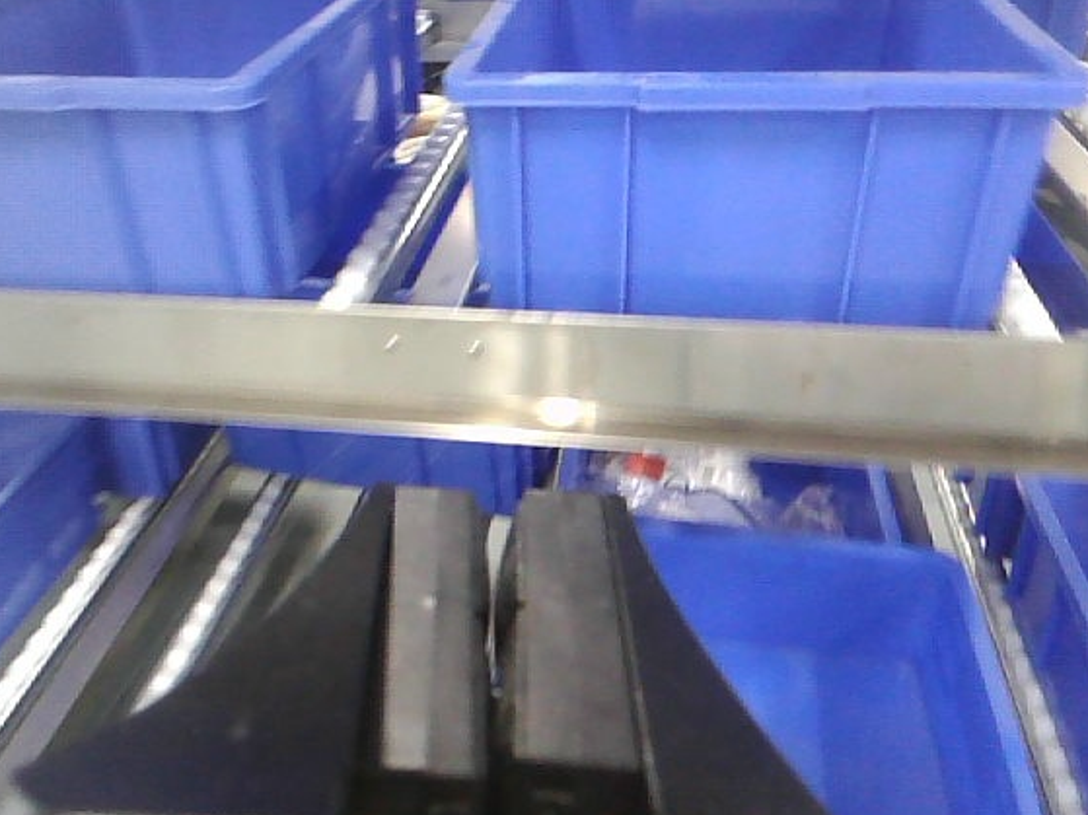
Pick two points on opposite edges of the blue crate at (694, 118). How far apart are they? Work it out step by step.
True size: about 31.8 cm
Edge pixels: (468, 109), (1044, 134)
Size in pixels = sqrt((1044 - 468)^2 + (134 - 109)^2) = 577 px
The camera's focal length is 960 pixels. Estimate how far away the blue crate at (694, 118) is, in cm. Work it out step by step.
Distance = focal length * true size / size in pixels = 960 * 31.8 / 577 = 52.9 cm
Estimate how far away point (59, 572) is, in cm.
100.9
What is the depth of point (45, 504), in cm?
99.5
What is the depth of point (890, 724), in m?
0.902
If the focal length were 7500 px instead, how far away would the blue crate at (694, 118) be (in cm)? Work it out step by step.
Distance = focal length * true size / size in pixels = 7500 * 31.8 / 577 = 413.3 cm
